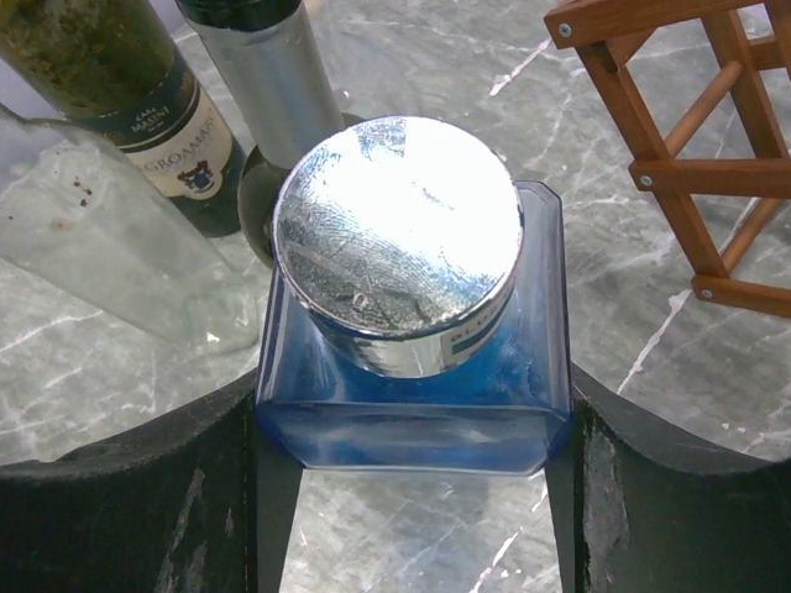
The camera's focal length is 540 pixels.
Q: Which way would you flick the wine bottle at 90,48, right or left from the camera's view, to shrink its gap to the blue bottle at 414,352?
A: right
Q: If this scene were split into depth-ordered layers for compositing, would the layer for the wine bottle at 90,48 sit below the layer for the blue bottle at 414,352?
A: yes
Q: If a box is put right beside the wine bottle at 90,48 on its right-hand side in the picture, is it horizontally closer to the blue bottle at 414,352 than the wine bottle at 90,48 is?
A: yes
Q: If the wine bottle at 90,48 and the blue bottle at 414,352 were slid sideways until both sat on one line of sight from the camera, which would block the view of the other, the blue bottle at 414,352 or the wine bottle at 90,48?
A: the blue bottle
